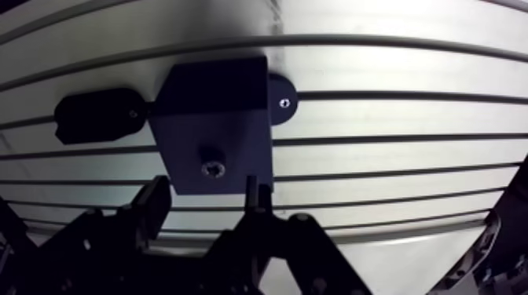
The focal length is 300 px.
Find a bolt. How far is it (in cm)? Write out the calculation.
Position in the image: (213, 168)
Edges: (201, 169), (225, 169)
Size in the image = 225 - 201 = 24 px
True size: about 1.6 cm
Depth = focal length * true size / size in the image = 300 * 1.6 / 24 = 20.0 cm
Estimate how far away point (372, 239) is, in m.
0.390
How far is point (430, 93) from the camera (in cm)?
24.0
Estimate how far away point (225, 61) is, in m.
0.218
